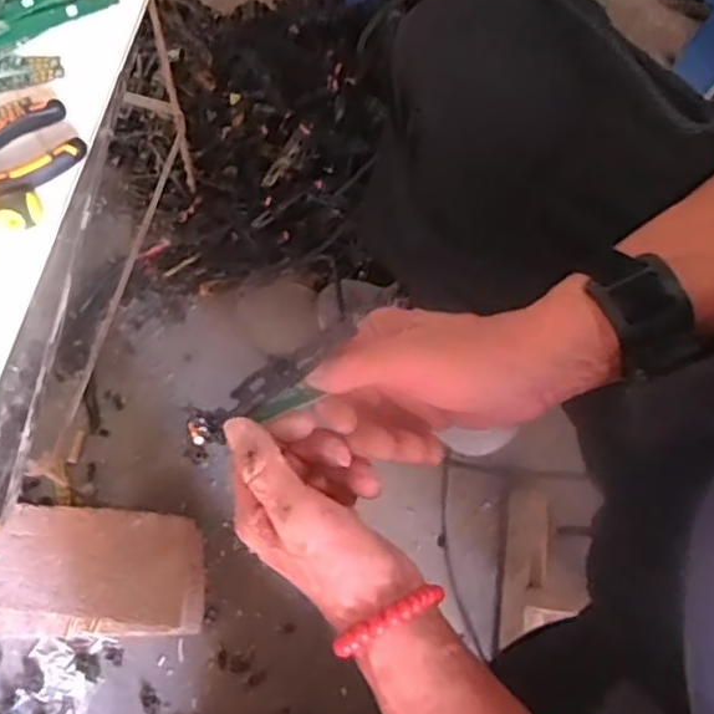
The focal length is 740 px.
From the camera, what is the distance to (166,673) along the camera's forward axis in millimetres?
755

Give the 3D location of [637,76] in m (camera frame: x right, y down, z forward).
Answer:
(0.147, -0.157, 0.421)

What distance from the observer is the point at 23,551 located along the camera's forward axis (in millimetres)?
691

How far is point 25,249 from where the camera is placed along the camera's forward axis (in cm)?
40.9

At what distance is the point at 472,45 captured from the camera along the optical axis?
0.434 metres

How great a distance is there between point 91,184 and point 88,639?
506 mm

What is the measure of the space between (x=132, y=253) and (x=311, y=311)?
237 mm

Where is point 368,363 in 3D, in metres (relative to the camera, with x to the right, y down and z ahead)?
(0.001, 0.000, 0.365)

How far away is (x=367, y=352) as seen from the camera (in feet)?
1.196

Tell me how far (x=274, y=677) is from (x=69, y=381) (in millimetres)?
385

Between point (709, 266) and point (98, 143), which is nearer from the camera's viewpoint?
point (709, 266)

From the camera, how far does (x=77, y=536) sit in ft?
2.300

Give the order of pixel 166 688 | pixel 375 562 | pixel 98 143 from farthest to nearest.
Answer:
1. pixel 166 688
2. pixel 98 143
3. pixel 375 562

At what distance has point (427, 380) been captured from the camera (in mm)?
364

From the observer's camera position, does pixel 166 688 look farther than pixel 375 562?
Yes

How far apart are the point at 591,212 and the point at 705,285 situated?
0.086m

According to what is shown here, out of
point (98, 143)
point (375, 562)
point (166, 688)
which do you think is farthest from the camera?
point (166, 688)

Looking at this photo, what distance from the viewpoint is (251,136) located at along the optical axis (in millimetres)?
886

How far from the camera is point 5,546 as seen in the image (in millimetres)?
690

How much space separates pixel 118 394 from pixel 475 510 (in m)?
0.412

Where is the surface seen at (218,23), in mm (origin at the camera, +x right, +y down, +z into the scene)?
(-200, -471, 974)

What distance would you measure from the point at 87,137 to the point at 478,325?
27.4 cm
